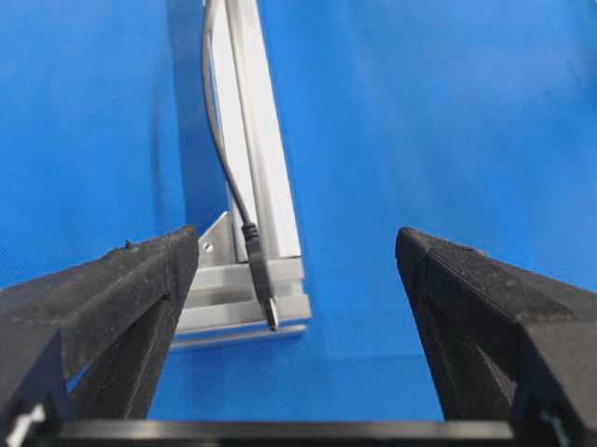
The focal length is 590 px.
### Which of the plug near x=261, y=279 and the surface at x=19, y=307 is at the greater distance from the camera?
The plug near x=261, y=279.

### Which of the surface at x=495, y=288 and the surface at x=203, y=260 is at the greater distance from the camera?
The surface at x=203, y=260.

### Which of the surface at x=440, y=250 and the surface at x=57, y=46 is at the greater distance from the camera?
The surface at x=57, y=46.

### Which of the surface at x=389, y=399 and the surface at x=206, y=43 is at the greater distance from the camera?
The surface at x=206, y=43.

### In the actual world, the surface at x=440, y=250 is how far from the plug near x=261, y=279 in cm?
15.5 cm.

### Please compute the straight-line distance between the surface at x=495, y=288 and the surface at x=206, y=43. In cm, please.
28.4 cm.

